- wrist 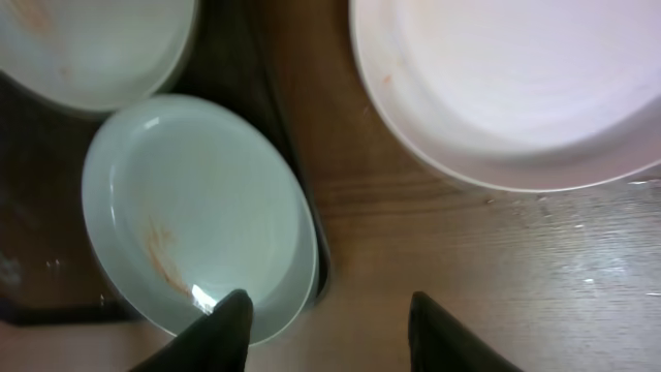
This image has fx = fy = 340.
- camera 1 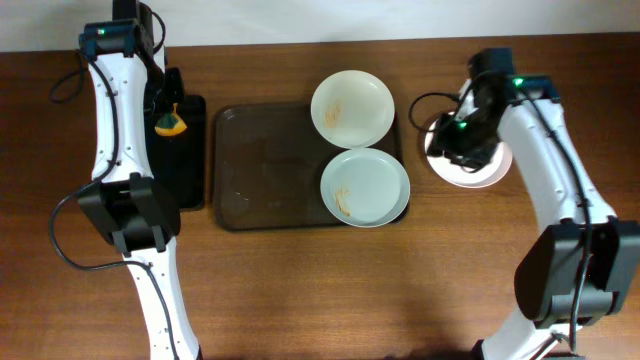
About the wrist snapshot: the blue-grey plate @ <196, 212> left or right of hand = Left.
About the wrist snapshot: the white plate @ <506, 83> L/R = Right.
